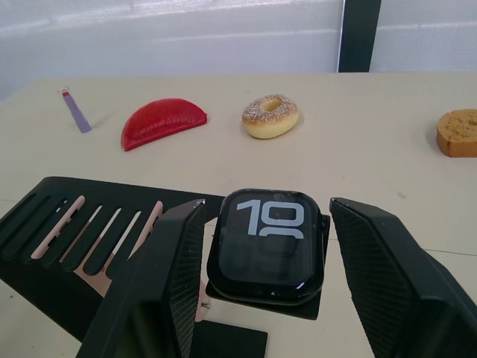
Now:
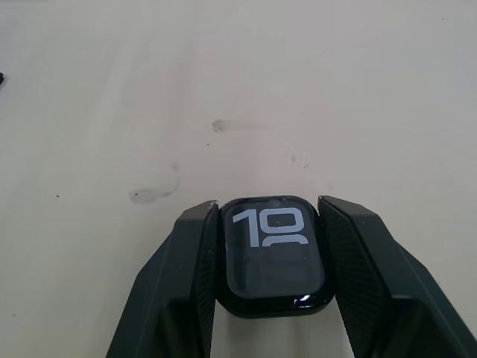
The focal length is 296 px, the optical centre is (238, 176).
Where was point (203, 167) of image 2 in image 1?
out of view
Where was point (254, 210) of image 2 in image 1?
moved
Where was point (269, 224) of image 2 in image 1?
moved
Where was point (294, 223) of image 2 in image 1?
moved
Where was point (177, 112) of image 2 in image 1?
out of view
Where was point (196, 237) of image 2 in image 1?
on the gripper
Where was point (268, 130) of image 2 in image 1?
out of view
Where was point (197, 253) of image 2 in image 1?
on the gripper
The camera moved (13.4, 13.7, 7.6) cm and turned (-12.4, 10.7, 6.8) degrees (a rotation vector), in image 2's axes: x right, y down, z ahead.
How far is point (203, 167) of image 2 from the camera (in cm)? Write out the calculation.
Same point in image 1: out of view, so can't triangulate
Depth ≈ 12.9 cm
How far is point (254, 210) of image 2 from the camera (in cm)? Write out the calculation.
Same point in image 1: it moved, so can't triangulate
Depth ≈ 9.4 cm
